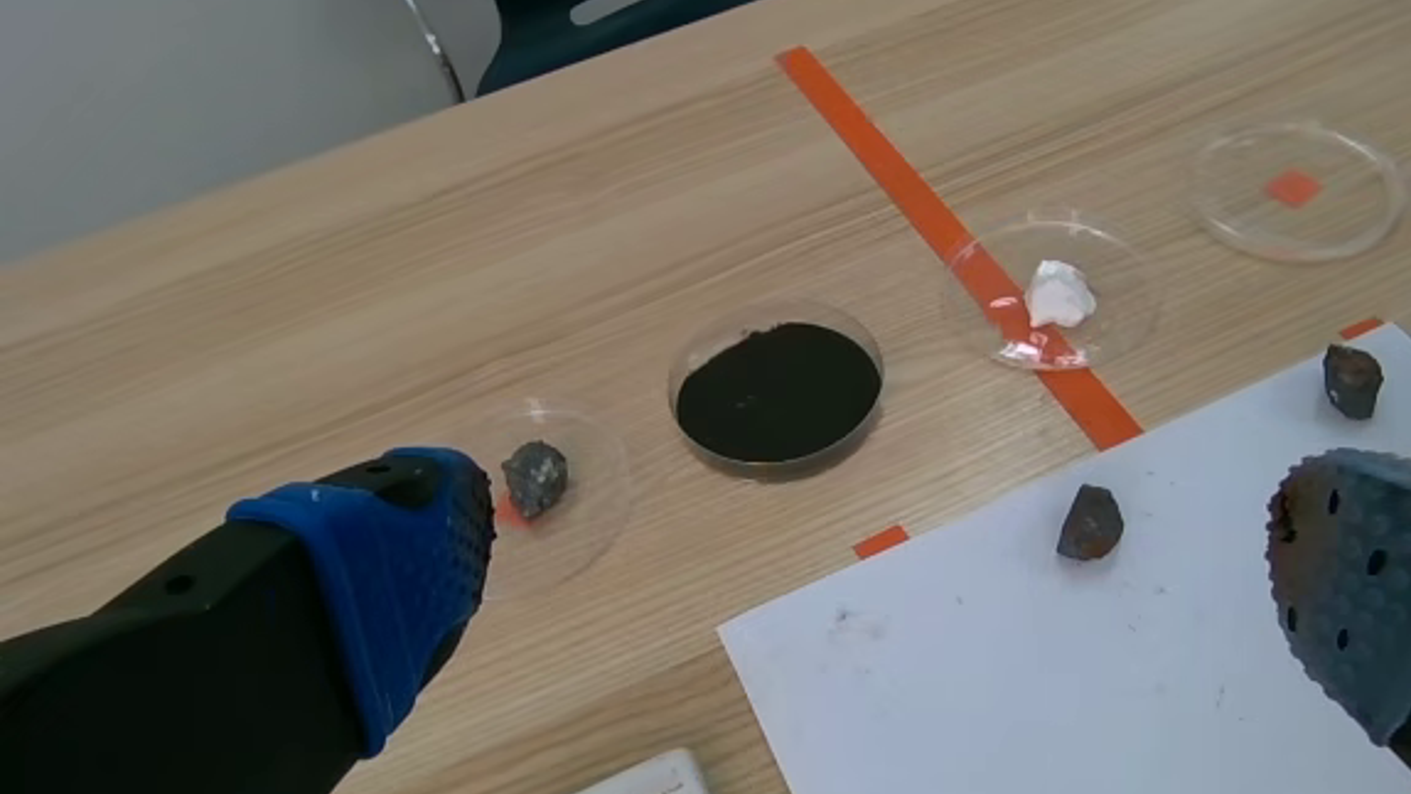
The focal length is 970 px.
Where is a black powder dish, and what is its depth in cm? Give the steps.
Pixel: (778, 389)
Opposite edges: (672, 389), (881, 389)
Size in pixels = 881 − 672 = 209 px
Actual size ≈ 8.9 cm
Distance from the camera = focal length × actual size ÷ size in pixels = 970 × 8.9 ÷ 209 = 41.3 cm
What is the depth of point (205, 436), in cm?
43.4
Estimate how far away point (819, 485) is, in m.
0.376
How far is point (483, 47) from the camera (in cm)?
116.3
